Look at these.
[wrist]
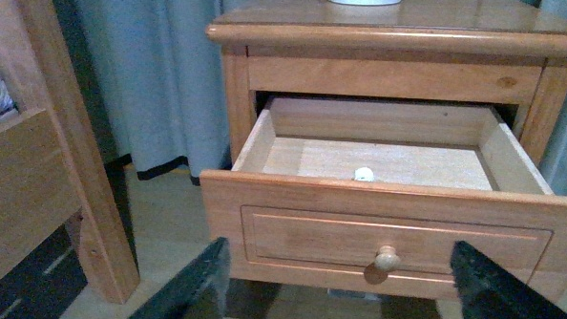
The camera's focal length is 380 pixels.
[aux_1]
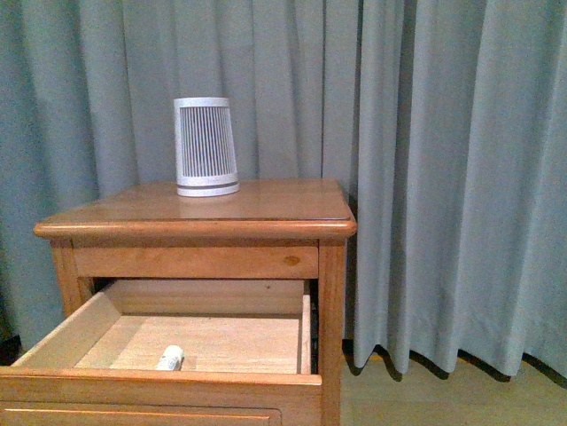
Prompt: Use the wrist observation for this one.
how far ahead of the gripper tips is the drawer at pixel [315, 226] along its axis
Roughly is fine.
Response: 0.22 meters

